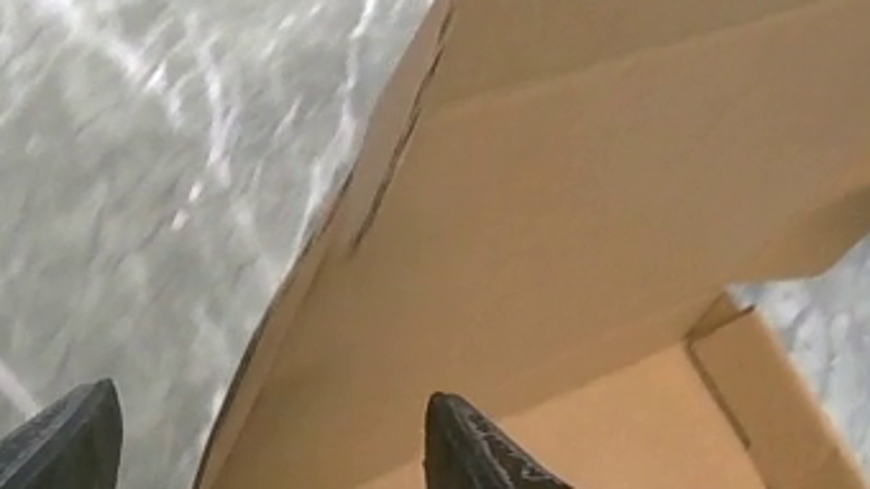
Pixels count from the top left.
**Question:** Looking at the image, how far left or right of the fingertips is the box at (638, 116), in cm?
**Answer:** Right 6.0 centimeters.

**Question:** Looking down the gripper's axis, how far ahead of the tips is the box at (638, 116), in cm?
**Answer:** 4.8 centimeters.

